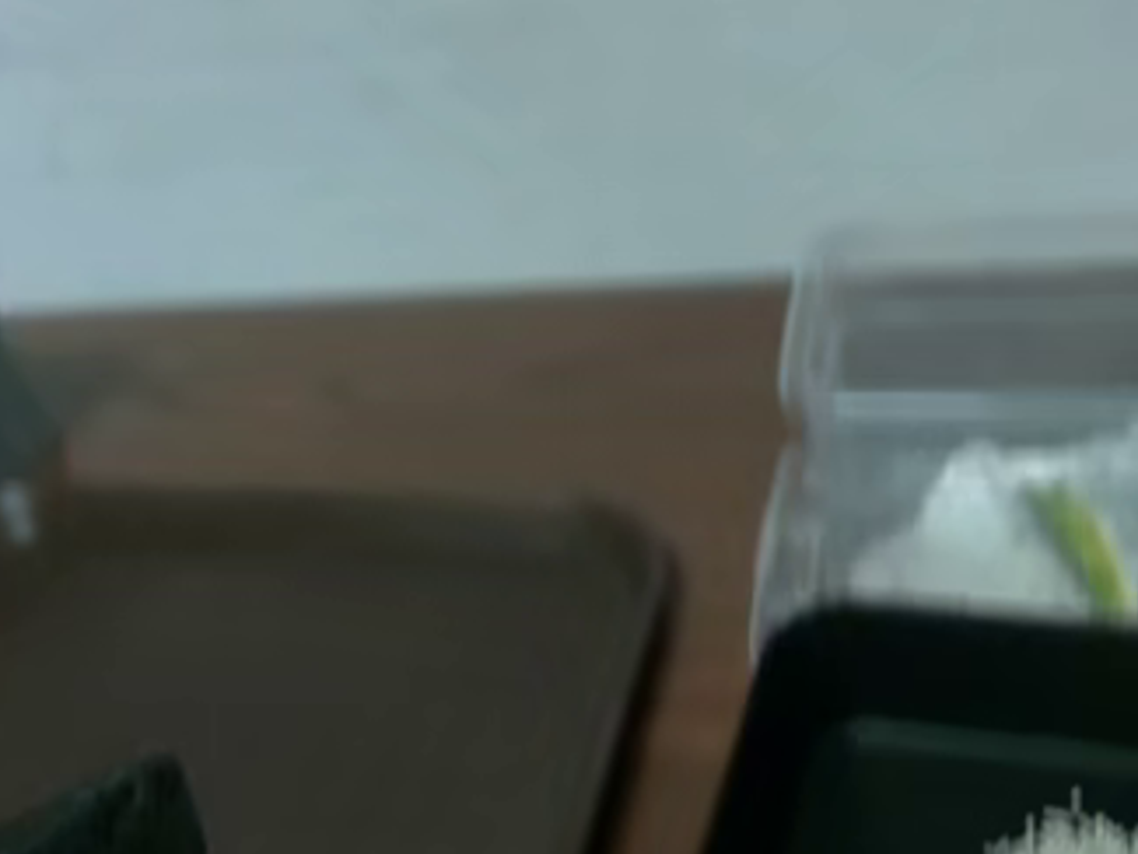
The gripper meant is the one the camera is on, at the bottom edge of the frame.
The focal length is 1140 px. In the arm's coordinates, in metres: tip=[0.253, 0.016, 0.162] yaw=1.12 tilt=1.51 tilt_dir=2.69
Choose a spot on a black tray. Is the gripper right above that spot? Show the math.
Black tray: pixel (936, 722)
Spot straight below the gripper: below the image
Error right in the image ≈ 0.042 m
Error up in the image ≈ 0.179 m
Image right, in the arm's axes = (cos(yaw), sin(yaw)) = (cos(1.12), sin(1.12)) = (0.436, 0.900)
Image up, in the arm's axes = (-sin(yaw), cos(yaw)) = (-0.900, 0.436)
Move = error right × image right + error up × image up = 0.042 × (0.436, 0.900) + 0.179 × (-0.900, 0.436) = (-0.143, 0.116) m
Goal = tip + move = (0.253, 0.016) + (-0.143, 0.116) = (0.110, 0.132) m
Distance to move = √((-0.143)² + 0.116²) = 0.184 m
Lined up (within 0.02 m)? 0.184 ≥ 0.02, so no
